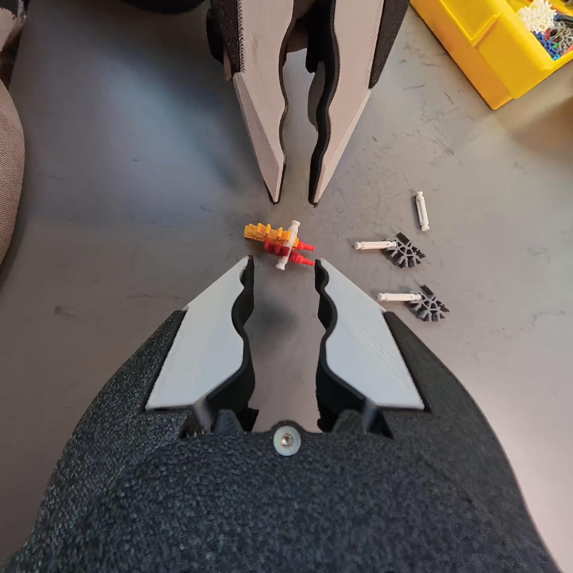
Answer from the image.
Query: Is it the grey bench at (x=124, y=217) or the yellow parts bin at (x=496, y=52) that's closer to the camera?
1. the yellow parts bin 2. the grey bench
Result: 2
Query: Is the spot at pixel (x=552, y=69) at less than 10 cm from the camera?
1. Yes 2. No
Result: 2
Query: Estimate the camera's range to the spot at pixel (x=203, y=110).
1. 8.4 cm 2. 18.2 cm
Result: 2
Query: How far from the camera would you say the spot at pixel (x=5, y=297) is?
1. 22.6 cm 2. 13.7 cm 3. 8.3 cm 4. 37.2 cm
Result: 2
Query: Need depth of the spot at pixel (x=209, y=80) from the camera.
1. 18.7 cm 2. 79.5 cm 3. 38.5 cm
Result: 1
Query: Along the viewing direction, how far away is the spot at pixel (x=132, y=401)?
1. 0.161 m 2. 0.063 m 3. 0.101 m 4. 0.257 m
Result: 2
